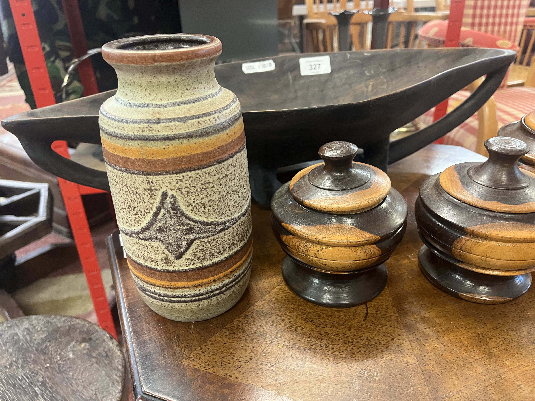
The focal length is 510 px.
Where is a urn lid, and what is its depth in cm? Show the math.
Position in the image: (340, 182)
Edges: (290, 181), (390, 183)
Size in the image = √((390 - 290)² + (183 - 181)²) = 100 px
Real size ≈ 9.5 cm
Distance = focal length × real size / size in the image = 510 × 9.5 / 100 = 48.5 cm
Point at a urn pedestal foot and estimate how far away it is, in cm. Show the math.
Position in the image: (471, 281)
Edges: (420, 267), (521, 294)
Size in the image = √((521 - 420)² + (294 - 267)²) = 105 px
Real size ≈ 10.9 cm
Distance = focal length × real size / size in the image = 510 × 10.9 / 105 = 52.9 cm
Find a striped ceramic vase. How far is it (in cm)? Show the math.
Position in the image: (177, 175)
Edges: (158, 36), (199, 318)
Size in the image = √((199 - 158)² + (318 - 36)²) = 285 px
Real size ≈ 24.5 cm
Distance = focal length × real size / size in the image = 510 × 24.5 / 285 = 43.8 cm
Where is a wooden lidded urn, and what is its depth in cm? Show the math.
Position in the image: (337, 228)
Edges: (332, 306), (343, 143)
Size in the image = √((343 - 332)² + (306 - 143)²) = 163 px
Real size ≈ 15.7 cm
Distance = focal length × real size / size in the image = 510 × 15.7 / 163 = 49.1 cm
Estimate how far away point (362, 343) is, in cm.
49.3
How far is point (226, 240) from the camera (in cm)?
47.4
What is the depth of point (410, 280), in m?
0.57
